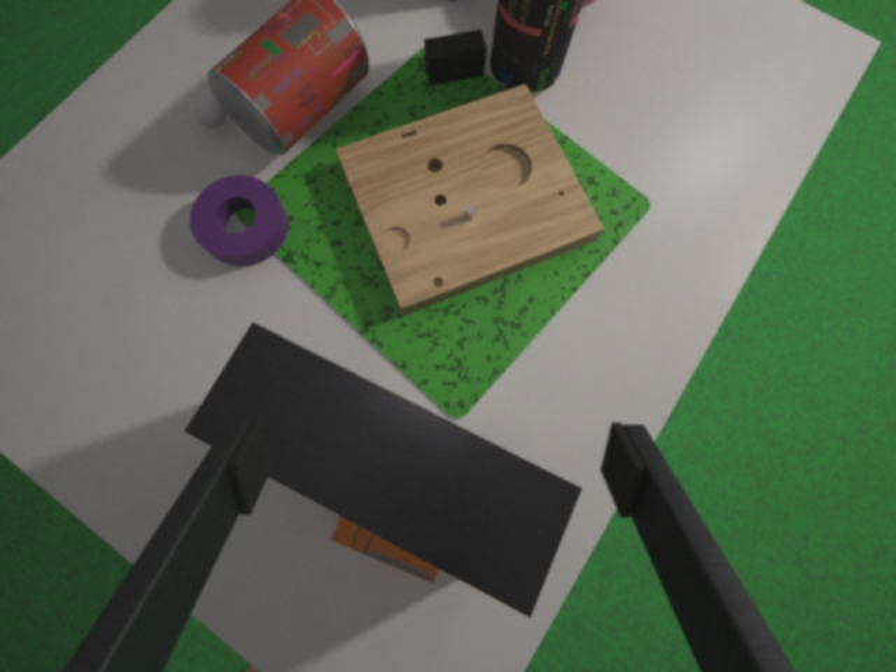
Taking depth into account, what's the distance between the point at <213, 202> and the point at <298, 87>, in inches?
4
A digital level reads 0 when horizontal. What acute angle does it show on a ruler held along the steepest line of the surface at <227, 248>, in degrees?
1
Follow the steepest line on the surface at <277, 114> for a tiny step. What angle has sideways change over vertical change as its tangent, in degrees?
29
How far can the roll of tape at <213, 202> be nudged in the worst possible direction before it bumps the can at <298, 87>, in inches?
1
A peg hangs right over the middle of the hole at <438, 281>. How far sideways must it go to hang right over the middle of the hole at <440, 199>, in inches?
3
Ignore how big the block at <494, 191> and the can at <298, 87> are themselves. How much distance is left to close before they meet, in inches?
1
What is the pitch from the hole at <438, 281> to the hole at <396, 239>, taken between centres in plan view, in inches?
2
